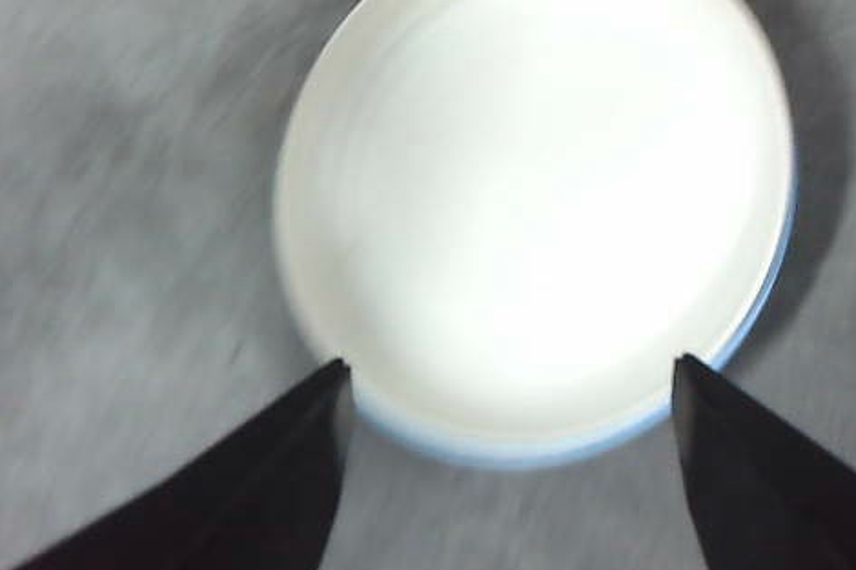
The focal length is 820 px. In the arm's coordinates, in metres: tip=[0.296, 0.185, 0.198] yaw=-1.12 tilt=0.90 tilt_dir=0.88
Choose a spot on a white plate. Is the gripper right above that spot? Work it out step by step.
White plate: pixel (536, 175)
Going straight down, the gripper lands at: (758, 476)
Error right in the image ≈ -0.069 m
Error up in the image ≈ 0.114 m
Image right, in the arm's axes = (cos(yaw), sin(yaw)) = (cos(-1.12), sin(-1.12)) = (0.436, -0.900)
Image up, in the arm's axes = (-sin(yaw), cos(yaw)) = (0.900, 0.436)
Move = error right × image right + error up × image up = -0.069 × (0.436, -0.900) + 0.114 × (0.900, 0.436) = (0.073, 0.112) m
Target = tip + move = (0.296, 0.185) + (0.073, 0.112) = (0.369, 0.297) m
Distance to move = √(0.073² + 0.112²) = 0.134 m
Lined up (within 0.02 m)? 0.134 ≥ 0.02, so no
